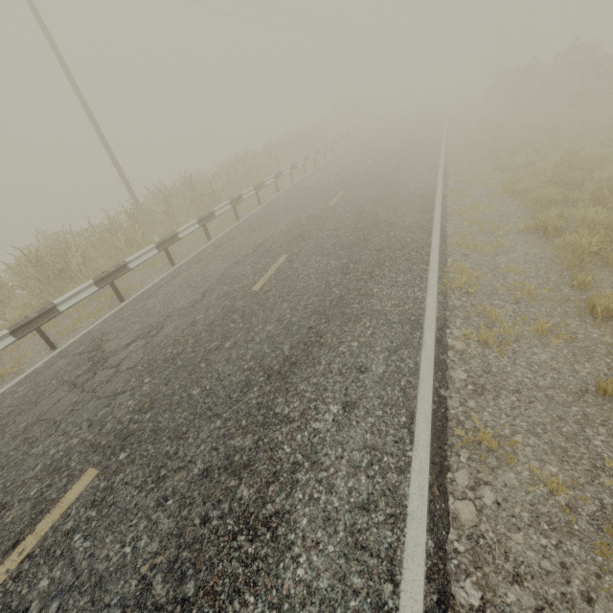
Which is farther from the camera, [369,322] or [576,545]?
[369,322]

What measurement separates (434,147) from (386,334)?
54.1 ft

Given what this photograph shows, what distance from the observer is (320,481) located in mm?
3143

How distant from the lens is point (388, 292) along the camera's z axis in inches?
229

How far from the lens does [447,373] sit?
4180 millimetres

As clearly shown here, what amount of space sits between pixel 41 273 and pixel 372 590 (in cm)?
1021

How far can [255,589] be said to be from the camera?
251 cm

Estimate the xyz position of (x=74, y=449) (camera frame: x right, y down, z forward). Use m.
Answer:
(-3.05, 1.88, 4.02)

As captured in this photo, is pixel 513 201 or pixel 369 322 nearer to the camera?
pixel 369 322

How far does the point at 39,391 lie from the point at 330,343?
5124 millimetres

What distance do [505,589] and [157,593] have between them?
283 cm

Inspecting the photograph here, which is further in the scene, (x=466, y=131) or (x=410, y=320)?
(x=466, y=131)

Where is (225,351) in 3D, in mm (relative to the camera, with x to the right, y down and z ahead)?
(-1361, 749, 5152)

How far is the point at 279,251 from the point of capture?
838 cm

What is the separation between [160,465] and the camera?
358 centimetres

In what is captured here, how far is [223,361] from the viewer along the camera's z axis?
4934 millimetres

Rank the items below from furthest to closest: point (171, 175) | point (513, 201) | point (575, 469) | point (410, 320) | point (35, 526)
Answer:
point (171, 175), point (513, 201), point (410, 320), point (35, 526), point (575, 469)

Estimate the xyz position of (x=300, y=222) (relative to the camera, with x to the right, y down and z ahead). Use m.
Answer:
(-0.21, -2.77, 10.14)

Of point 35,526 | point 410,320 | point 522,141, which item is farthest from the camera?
point 522,141

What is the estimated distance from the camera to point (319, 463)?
130 inches

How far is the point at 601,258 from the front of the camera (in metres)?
5.77

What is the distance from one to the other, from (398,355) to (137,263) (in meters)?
7.32
